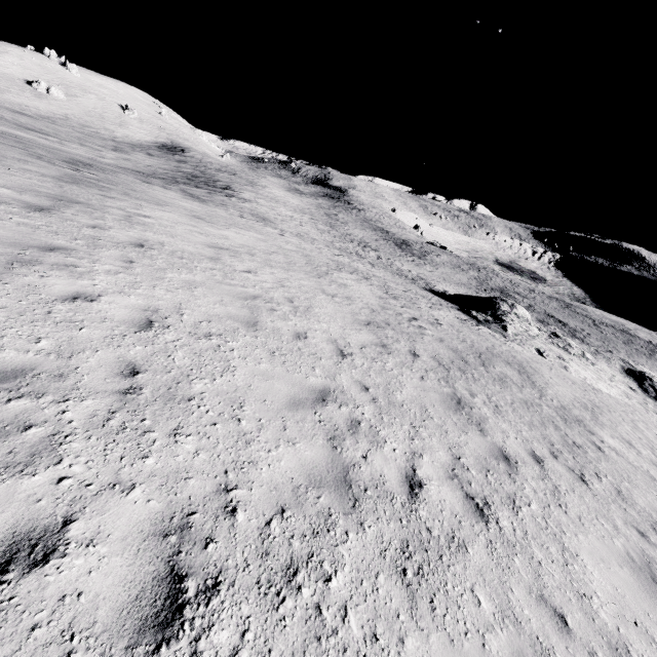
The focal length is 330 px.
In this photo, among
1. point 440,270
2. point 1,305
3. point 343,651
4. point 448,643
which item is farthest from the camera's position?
point 440,270

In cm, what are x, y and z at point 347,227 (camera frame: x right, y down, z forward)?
(404, -2151, 6988)

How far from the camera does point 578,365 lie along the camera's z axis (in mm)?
22875

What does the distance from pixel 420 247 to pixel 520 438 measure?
71.8 m

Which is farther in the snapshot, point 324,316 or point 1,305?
point 324,316

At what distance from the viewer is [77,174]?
12914 mm

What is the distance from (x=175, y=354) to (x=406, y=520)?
398cm

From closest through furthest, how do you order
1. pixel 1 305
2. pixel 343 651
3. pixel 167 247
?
pixel 343 651 → pixel 1 305 → pixel 167 247

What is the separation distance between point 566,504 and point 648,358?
147 ft

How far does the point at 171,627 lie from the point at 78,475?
58.8 inches

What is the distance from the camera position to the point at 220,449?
3.81 m

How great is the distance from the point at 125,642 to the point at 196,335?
428 cm

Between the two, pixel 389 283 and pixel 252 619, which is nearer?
pixel 252 619

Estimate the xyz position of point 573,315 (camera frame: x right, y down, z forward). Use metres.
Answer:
(36.29, -1.90, 48.69)

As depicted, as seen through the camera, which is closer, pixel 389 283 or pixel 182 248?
pixel 182 248

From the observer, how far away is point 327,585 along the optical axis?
2973 mm

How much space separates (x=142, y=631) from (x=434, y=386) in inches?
294

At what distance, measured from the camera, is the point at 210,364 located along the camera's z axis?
5.20 metres

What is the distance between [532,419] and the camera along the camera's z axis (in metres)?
9.37

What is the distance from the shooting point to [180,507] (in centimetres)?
303

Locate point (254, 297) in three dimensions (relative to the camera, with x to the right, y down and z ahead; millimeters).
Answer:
(-1988, -836, 8773)

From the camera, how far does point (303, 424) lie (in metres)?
4.86

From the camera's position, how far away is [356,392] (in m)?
6.43
